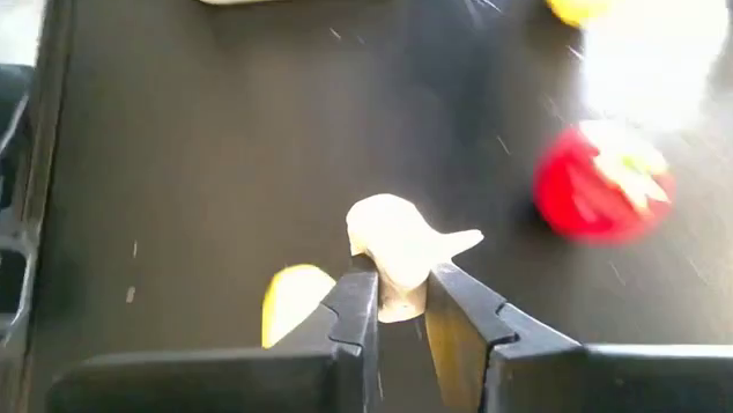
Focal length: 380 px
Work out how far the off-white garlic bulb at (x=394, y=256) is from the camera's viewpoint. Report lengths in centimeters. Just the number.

9.9

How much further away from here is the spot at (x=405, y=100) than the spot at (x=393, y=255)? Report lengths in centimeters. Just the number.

17.3

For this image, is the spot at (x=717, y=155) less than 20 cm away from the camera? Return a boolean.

false

